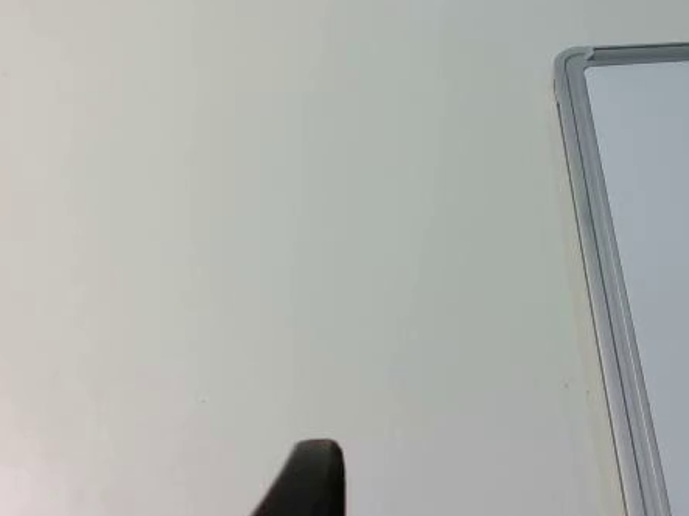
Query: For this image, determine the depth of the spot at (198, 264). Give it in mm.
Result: Around 500 millimeters.
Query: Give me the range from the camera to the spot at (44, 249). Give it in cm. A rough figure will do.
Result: Maybe 52 centimeters.
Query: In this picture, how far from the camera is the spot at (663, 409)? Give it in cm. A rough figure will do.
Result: Roughly 42 centimeters.
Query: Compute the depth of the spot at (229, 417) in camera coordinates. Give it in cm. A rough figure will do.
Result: Maybe 44 centimeters.
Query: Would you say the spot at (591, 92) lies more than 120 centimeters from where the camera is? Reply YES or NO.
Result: NO
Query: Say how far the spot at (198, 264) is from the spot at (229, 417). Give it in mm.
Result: About 94 millimeters, straight-line.
